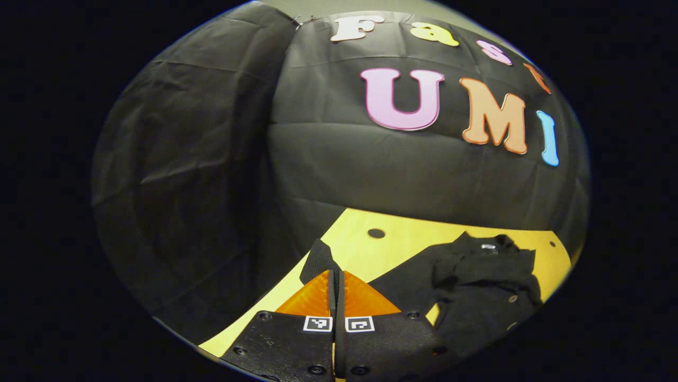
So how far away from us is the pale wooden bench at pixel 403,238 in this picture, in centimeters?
42.4 centimeters
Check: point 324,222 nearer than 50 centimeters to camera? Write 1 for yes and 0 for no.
0
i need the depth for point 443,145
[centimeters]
48.8 centimeters
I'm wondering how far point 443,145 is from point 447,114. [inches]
5.3 inches
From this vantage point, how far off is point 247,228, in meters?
0.583 meters
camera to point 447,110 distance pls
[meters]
0.437 meters
